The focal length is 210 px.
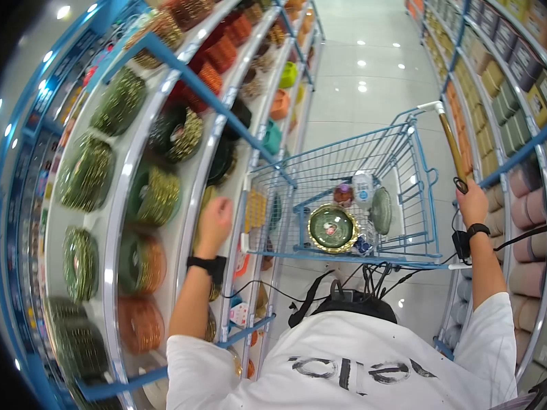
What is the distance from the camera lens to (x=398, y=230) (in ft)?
2.121

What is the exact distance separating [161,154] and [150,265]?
1.148ft

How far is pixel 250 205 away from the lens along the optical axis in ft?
3.164

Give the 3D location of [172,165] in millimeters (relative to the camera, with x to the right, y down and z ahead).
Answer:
(-333, -127, 624)

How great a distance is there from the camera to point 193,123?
0.614 m

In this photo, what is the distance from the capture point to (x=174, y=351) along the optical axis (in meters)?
0.282

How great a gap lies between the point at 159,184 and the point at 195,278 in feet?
1.042

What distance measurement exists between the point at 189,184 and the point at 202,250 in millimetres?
322

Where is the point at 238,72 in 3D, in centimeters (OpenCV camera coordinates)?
(-16.7, -57.5, 77.6)

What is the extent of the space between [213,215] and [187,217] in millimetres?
236

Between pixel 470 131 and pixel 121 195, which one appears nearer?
pixel 121 195

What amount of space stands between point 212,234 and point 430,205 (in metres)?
0.575

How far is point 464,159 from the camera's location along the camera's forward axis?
928mm

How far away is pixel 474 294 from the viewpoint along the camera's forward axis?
230mm

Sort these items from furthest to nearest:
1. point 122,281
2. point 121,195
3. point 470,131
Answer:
point 470,131 > point 122,281 > point 121,195

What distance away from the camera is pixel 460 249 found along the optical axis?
0.332 metres

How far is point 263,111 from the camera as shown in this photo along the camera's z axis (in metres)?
1.046

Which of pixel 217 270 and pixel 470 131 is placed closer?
pixel 217 270

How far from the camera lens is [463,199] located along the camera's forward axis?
362 mm

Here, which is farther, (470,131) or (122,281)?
(470,131)

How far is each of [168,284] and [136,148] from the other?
0.454 m

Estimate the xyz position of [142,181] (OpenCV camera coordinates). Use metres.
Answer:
(-0.434, -0.078, 0.590)

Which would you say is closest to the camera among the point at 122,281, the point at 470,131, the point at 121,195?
the point at 121,195
